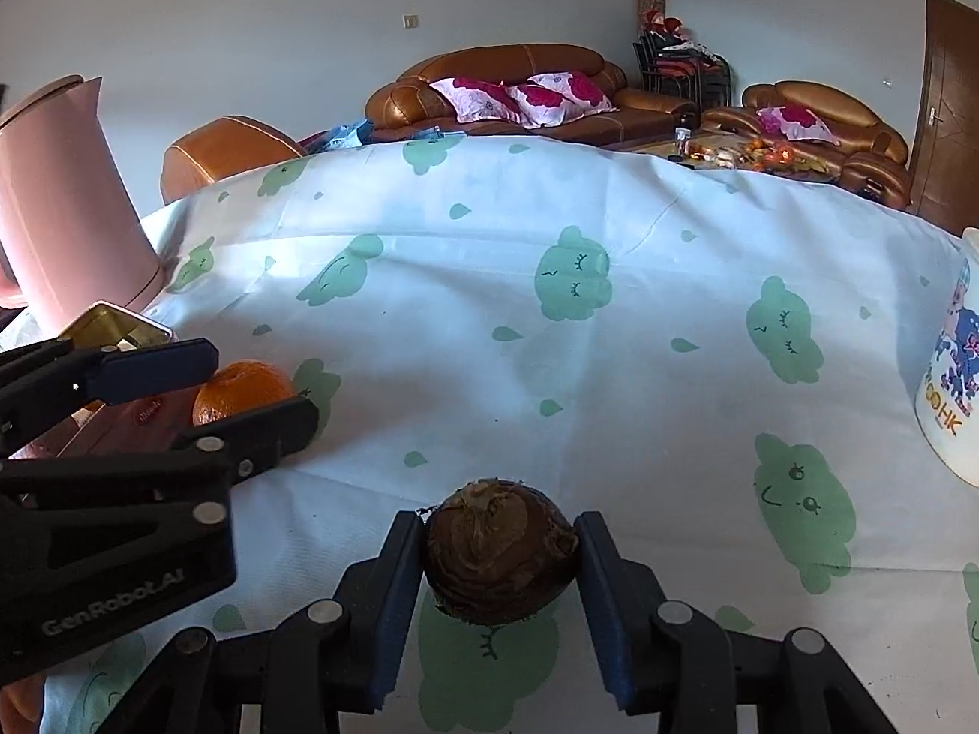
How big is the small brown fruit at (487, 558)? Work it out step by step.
Real span ~ 3.7 cm
Opposite edges: (436, 596), (557, 507)
Span in pixels = sqrt((557 - 436)**2 + (596 - 507)**2) = 150 px
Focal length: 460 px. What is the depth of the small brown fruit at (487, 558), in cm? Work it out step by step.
Depth = focal length * real span / span in pixels = 460 * 3.7 / 150 = 11.3 cm
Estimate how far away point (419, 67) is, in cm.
213.1
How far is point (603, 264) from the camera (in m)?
0.249
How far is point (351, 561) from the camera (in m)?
0.144
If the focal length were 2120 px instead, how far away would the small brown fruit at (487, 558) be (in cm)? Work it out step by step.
Depth = focal length * real span / span in pixels = 2120 * 3.7 / 150 = 52.3 cm
